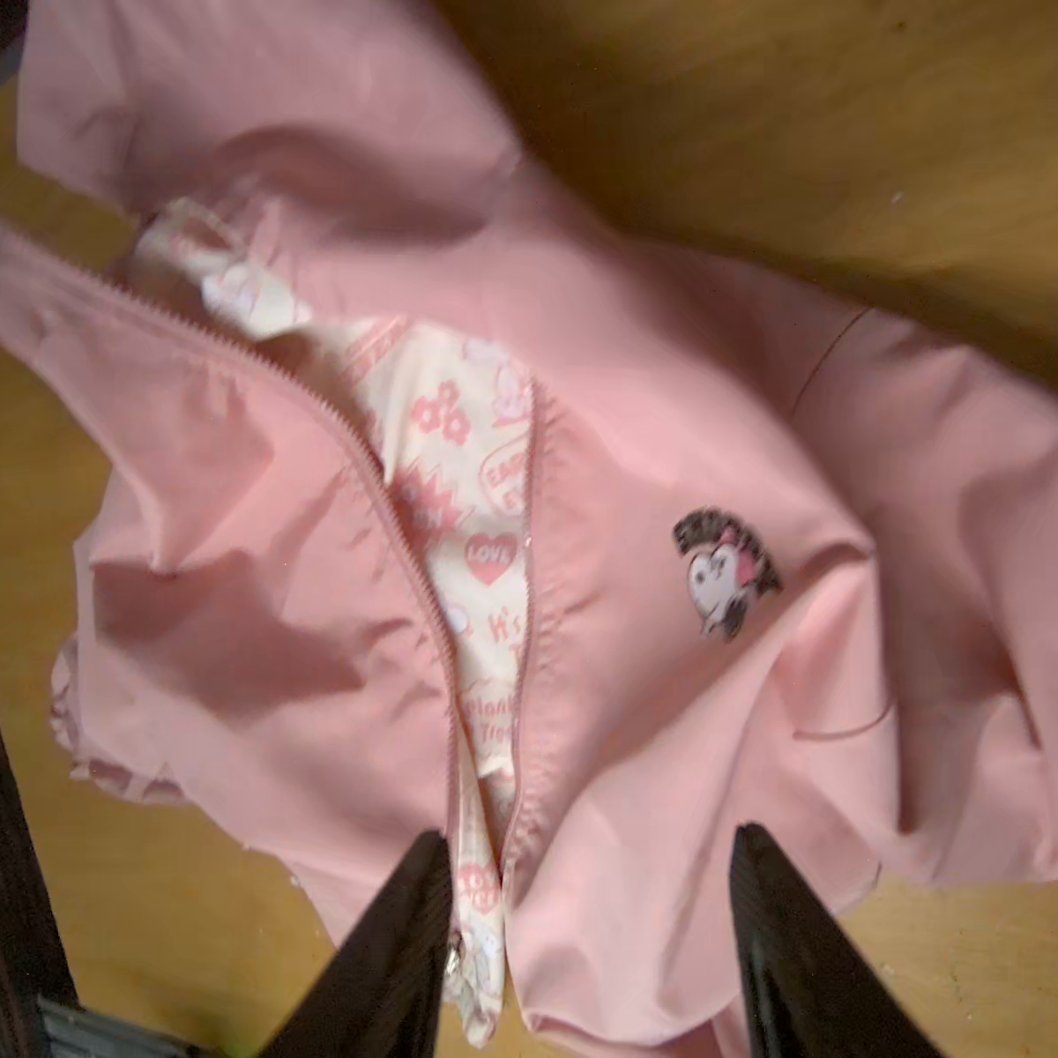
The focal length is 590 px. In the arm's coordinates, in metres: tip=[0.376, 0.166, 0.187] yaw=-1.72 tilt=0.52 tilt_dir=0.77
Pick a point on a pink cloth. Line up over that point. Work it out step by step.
Pink cloth: pixel (1039, 655)
Spot straight below the gripper: (717, 631)
Error right in the picture ≈ 0.092 m
Error up in the picture ≈ 0.000 m
Picture right, in the arm's axes = (cos(yaw), sin(yaw)) = (cos(-1.72), sin(-1.72)) = (-0.149, -0.989)
Picture up, in the arm's axes = (-sin(yaw), cos(yaw)) = (0.989, -0.149)
Move = error right * picture right + error up * picture up = 0.092 * (-0.149, -0.989) + 0.000 * (0.989, -0.149) = (-0.014, -0.091) m
Target = tip + move = (0.376, 0.166) + (-0.014, -0.091) = (0.362, 0.075) m
Distance to move = sqrt((-0.014)^2 + (-0.091)^2) = 0.092 m
Lined up already (within 0.02 m)? 0.092 >= 0.02, so no
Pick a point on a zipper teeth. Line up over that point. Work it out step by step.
Zipper teeth: pixel (110, 288)
Spot straight below the gripper: (717, 631)
Error right in the picture ≈ -0.231 m
Error up in the picture ≈ 0.114 m
Picture right, in the arm's axes = (cos(yaw), sin(yaw)) = (cos(-1.72), sin(-1.72)) = (-0.149, -0.989)
Picture up, in the arm's axes = (-sin(yaw), cos(yaw)) = (0.989, -0.149)
Move = error right * picture right + error up * picture up = -0.231 * (-0.149, -0.989) + 0.114 * (0.989, -0.149) = (0.147, 0.211) m
Target = tip + move = (0.376, 0.166) + (0.147, 0.211) = (0.523, 0.377) m
Distance to move = sqrt(0.147^2 + 0.211^2) = 0.257 m
Lined up already (within 0.02 m)? 0.257 >= 0.02, so no
